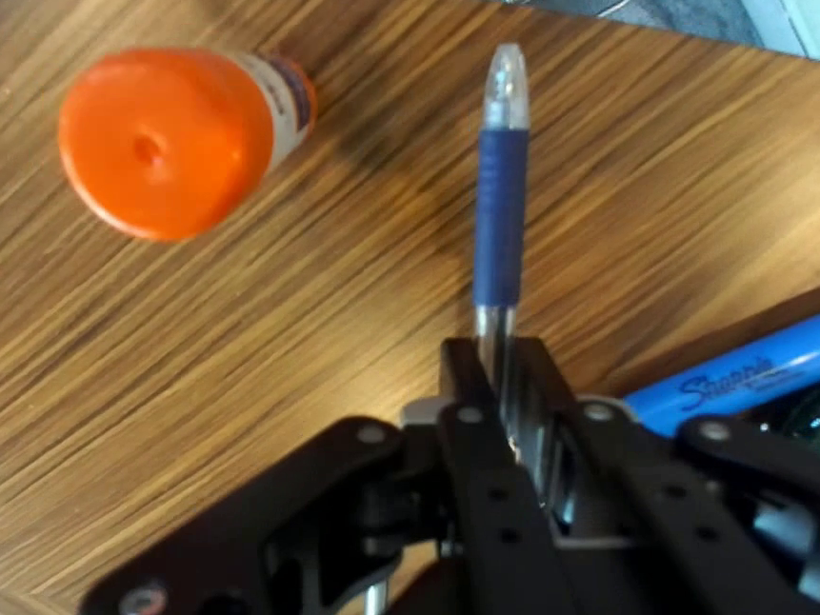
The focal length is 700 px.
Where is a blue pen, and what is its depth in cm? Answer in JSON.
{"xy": [499, 215], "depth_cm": 16.0}
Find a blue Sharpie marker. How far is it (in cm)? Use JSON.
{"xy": [792, 355], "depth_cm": 20.0}
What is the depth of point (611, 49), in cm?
18.6
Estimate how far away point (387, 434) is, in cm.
12.0
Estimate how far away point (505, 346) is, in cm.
16.7
